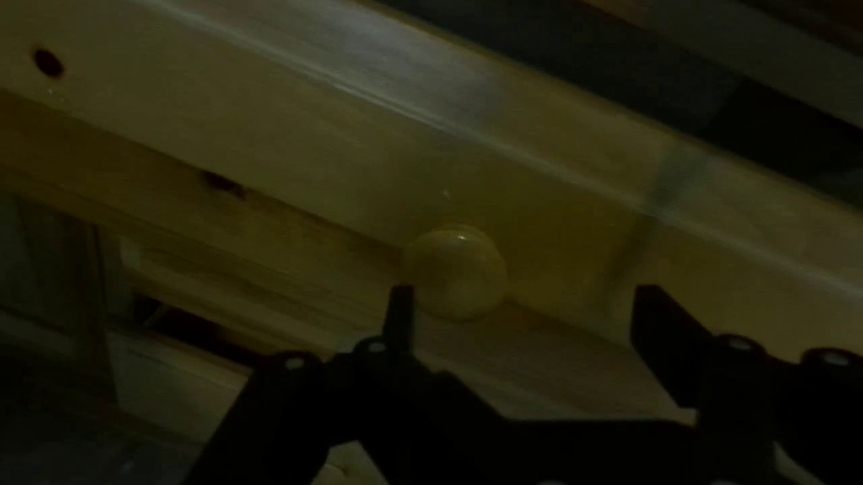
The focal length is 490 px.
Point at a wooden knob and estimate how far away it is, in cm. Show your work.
Location: (459, 273)
Opposite edges: (429, 232), (482, 316)
Apparent size = sqrt((482 - 429)^2 + (316 - 232)^2) = 99 px
Real size: about 4.3 cm
Distance from the camera = focal length * real size / apparent size = 490 * 4.3 / 99 = 21.3 cm
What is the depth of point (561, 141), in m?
0.181
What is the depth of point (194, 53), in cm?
18.5
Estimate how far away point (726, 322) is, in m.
0.209
